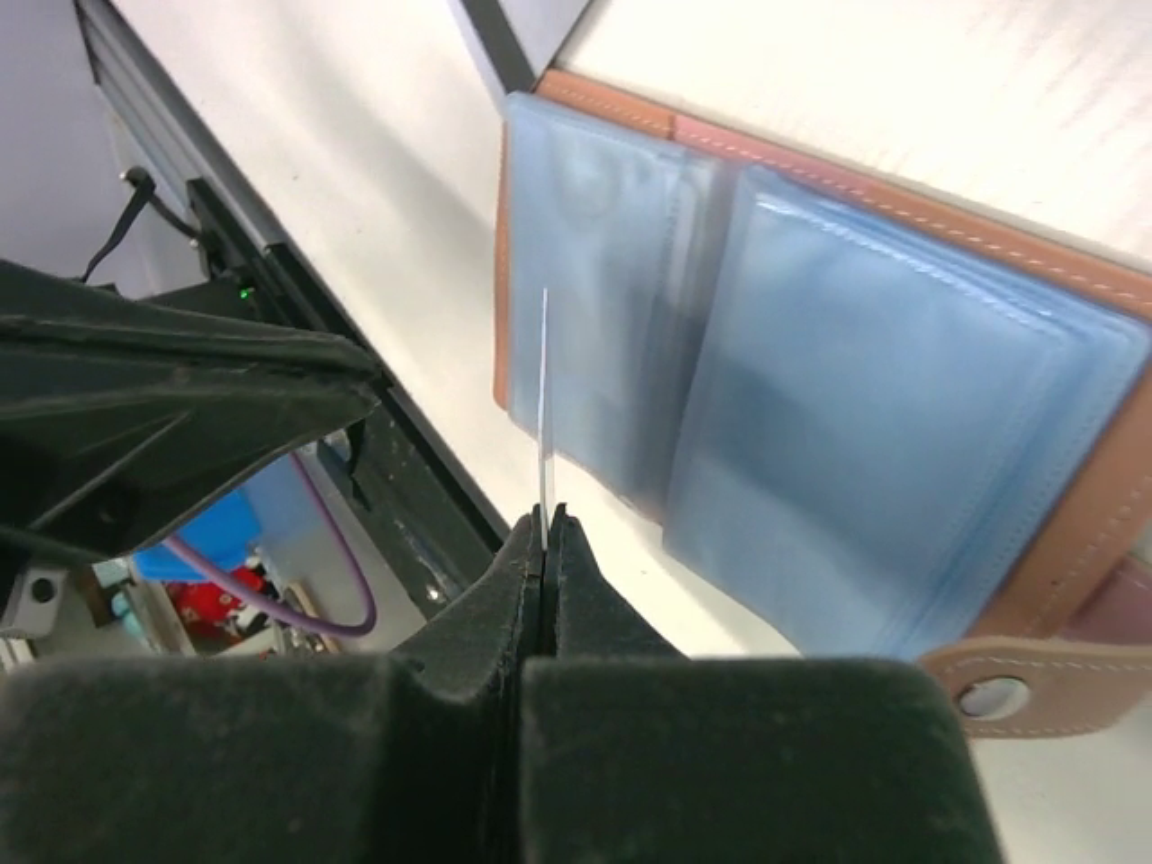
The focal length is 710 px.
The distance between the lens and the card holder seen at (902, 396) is 11.7 cm.
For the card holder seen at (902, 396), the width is 6.9 cm.
